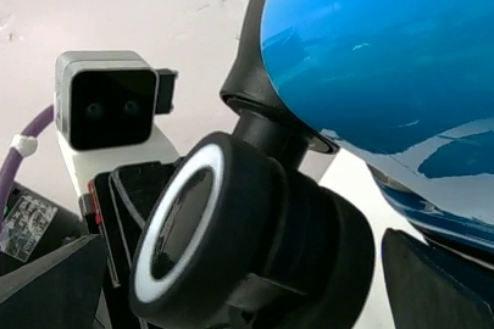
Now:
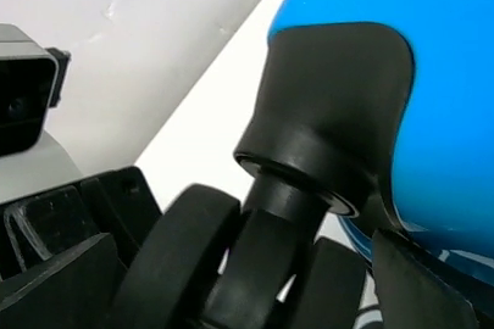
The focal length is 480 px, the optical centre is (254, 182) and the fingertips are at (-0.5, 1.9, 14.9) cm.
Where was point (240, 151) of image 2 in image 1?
[222, 92]
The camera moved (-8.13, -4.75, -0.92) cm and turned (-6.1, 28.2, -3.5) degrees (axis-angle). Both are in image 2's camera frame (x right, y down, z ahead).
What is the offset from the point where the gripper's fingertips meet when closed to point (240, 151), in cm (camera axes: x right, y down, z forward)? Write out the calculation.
Match in image 1: (222, 92)
Lens distortion: small
With the camera's turn undone = (222, 92) rotated by (6.1, -28.2, 3.5) degrees = (-42, 5)
Disparity in x = -42 - 240 = -282 px
Pixels from centre = -42 - 254 = -296 px
Depth = (focal length * move right - pixels from centre * move ahead) / disparity = (480 * (-8.13) - (-296) * (-0.92)) / (-282) = (-3902.4 - 272.32) / (-282) = -4174.72 / (-282) = 14.8 cm
Right of the camera = (x - centre x) * depth / focal length = (240 - 254) * 14.8 / 480 = -0.4 cm
Down from the camera = (y - centre y) * depth / focal length = (151 - 182) * 14.8 / 480 = -1.0 cm
Offset = (right, down, depth) - fingertips = (-0.4, -1.0, 14.8) - (-0.5, 1.9, 14.9) = (0.1, -2.9, -0.1) cm
Between the fingers? no
